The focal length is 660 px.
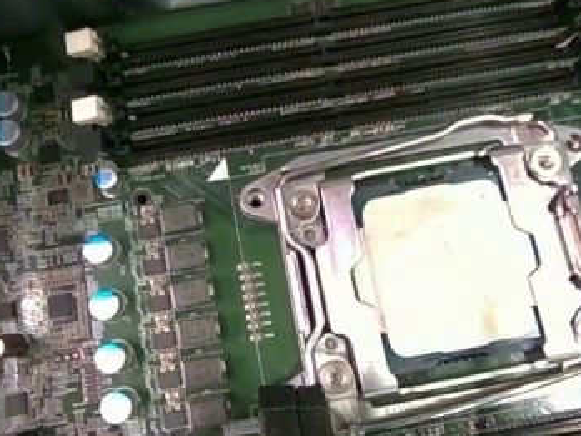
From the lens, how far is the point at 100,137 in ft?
0.563

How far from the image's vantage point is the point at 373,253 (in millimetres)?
181

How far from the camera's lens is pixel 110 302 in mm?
175

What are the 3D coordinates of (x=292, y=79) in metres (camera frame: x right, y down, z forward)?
(0.000, -0.041, 0.195)

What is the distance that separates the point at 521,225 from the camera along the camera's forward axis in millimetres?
184

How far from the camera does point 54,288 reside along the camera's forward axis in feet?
0.603

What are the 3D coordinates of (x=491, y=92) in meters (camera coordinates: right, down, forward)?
(0.059, -0.037, 0.194)

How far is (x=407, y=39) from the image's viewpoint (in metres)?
0.195

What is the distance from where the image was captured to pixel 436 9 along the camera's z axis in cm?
19.7

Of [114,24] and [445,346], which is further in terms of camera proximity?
[114,24]

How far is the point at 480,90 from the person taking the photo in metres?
0.194

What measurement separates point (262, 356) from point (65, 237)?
2.55 inches

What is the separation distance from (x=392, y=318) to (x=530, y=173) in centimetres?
5.6

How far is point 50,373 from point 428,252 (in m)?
0.107

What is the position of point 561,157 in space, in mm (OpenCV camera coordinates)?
(76, -17, 189)

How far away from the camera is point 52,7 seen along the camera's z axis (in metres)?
0.184

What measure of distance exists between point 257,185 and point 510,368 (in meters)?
0.083

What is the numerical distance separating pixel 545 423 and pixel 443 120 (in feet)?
0.281

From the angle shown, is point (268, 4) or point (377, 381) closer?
point (377, 381)

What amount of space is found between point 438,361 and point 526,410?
0.026 metres
